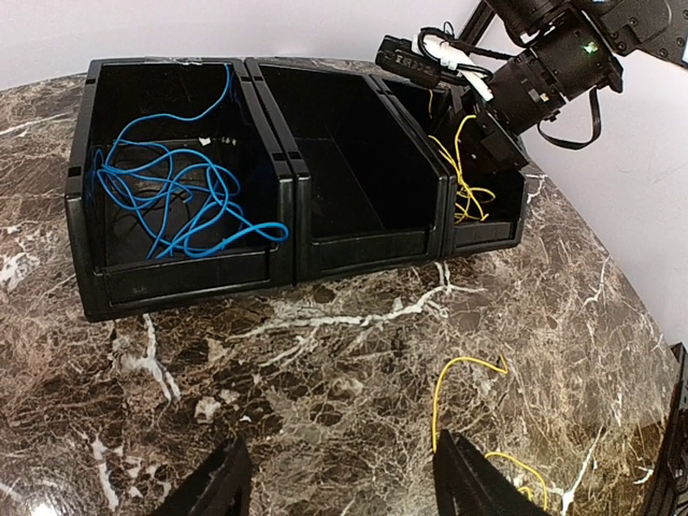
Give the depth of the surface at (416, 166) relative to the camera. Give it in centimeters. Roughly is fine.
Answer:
I'd say 27 cm.
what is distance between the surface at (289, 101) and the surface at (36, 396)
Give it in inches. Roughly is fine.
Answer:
I'd say 12 in.
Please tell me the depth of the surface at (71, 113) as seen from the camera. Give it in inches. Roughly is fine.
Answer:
The depth is 10 in.
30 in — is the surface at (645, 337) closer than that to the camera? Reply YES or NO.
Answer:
YES
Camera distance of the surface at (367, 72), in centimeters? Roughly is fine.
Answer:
About 51 cm.
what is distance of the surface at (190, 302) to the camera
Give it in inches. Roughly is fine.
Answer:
Estimated at 7 in.
